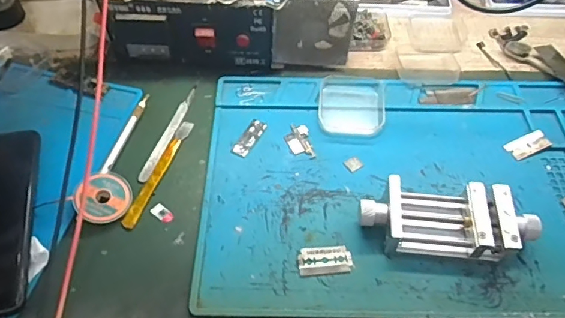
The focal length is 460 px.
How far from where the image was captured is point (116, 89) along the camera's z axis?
47.1cm

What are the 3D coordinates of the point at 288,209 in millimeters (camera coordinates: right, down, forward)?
(5, 43, 393)

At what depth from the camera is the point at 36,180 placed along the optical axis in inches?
15.55

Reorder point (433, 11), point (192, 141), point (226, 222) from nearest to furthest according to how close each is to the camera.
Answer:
1. point (226, 222)
2. point (192, 141)
3. point (433, 11)

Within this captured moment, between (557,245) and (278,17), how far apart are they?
1.015ft

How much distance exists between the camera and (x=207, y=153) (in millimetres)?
426

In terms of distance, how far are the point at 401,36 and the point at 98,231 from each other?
1.277ft

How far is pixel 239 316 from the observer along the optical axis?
0.34m

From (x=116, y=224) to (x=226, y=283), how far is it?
10.6 cm

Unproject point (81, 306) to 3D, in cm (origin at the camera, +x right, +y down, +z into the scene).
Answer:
(-14.8, 10.9, 34.2)

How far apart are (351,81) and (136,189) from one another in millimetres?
234

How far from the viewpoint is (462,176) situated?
1.346 feet

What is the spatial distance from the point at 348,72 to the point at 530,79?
19.1 cm

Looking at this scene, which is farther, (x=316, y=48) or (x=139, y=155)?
(x=316, y=48)

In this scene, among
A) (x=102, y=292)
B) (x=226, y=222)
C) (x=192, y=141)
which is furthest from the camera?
(x=192, y=141)

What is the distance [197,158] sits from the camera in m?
0.42

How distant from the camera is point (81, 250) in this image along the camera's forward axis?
0.37 metres

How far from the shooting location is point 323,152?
427mm

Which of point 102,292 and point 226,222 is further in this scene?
point 226,222

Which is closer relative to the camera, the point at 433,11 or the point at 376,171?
the point at 376,171

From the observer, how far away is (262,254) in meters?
0.37

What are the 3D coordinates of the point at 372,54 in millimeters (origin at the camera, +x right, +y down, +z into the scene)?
(100, -116, 517)

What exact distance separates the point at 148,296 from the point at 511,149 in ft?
1.12
